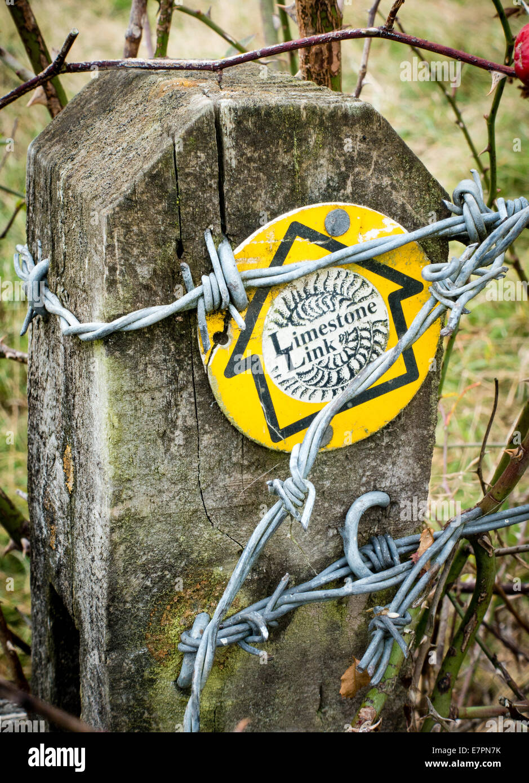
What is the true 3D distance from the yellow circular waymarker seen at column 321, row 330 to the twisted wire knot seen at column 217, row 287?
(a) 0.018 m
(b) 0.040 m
b

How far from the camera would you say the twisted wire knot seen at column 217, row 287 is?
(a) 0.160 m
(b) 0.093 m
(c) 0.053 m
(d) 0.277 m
d

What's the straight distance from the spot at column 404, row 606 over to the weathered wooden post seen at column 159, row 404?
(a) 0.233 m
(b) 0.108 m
b

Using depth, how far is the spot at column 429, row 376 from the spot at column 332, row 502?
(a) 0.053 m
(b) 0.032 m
a

